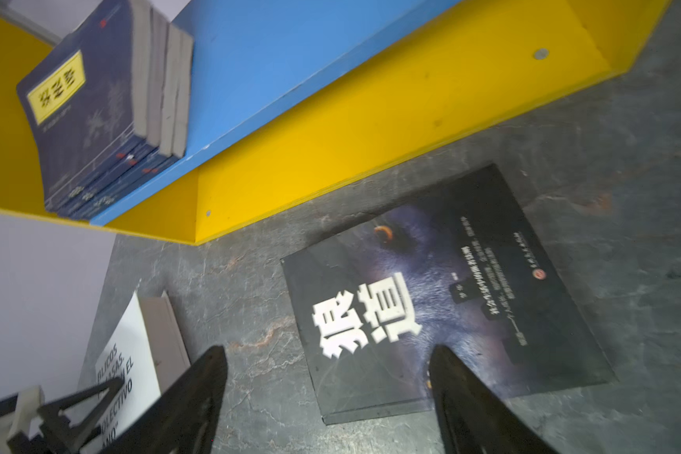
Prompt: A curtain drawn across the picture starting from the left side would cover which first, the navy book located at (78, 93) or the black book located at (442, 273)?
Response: the navy book

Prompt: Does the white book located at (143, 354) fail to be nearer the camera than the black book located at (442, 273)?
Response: yes

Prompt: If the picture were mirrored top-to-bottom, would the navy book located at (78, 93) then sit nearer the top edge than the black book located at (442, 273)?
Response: no

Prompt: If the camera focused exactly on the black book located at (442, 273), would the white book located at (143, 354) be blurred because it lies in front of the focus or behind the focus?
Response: behind the focus

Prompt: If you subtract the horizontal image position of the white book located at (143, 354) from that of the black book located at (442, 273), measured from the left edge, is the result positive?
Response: yes

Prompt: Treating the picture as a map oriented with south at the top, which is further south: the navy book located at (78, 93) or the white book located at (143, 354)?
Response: the navy book

